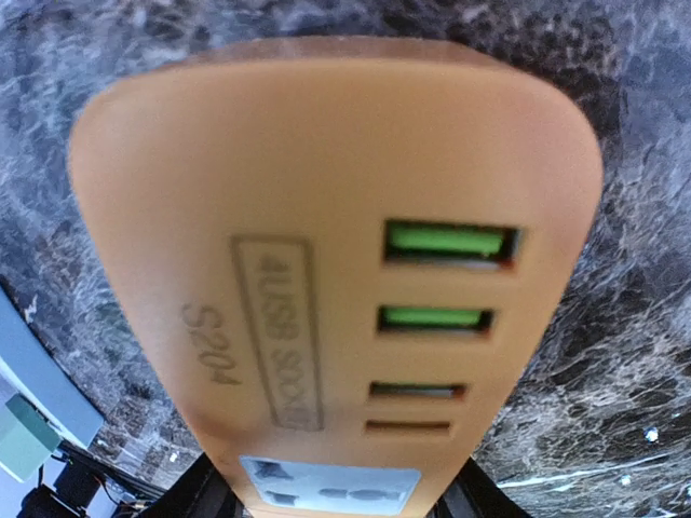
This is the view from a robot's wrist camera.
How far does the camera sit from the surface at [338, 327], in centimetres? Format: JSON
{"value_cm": 4.3}
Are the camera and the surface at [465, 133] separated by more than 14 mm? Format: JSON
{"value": true}
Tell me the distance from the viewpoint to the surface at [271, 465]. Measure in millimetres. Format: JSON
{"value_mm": 66}
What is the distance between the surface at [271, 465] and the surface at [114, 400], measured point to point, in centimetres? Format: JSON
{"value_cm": 16.1}
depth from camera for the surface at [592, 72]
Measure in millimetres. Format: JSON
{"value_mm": 43}
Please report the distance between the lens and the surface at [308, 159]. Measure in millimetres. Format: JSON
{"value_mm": 33}
